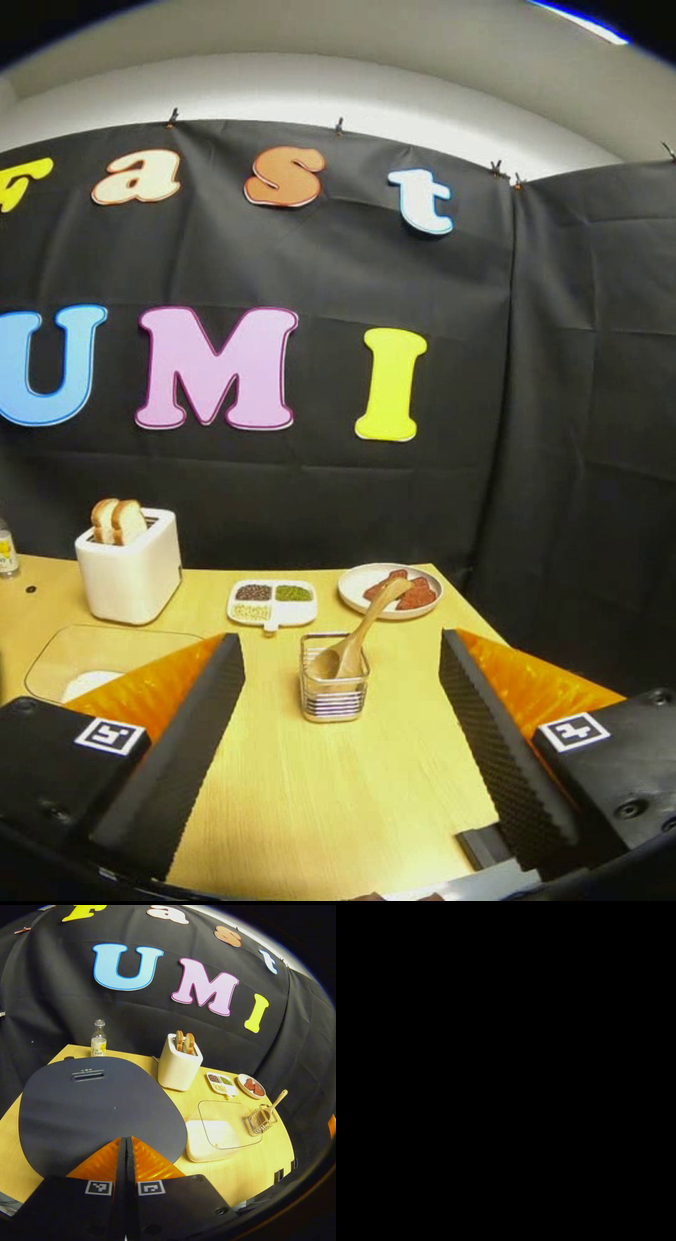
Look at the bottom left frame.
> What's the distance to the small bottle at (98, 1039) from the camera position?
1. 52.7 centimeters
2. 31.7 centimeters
1.
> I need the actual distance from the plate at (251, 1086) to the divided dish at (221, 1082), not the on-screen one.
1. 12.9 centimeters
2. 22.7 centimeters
2.
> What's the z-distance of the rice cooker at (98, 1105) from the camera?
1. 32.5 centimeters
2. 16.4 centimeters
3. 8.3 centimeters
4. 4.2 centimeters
2.
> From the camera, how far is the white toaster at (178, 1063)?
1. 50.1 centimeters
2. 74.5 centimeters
1.
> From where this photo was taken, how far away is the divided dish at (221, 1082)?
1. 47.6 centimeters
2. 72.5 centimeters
2.
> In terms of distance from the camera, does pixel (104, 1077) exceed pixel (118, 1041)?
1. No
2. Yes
1.
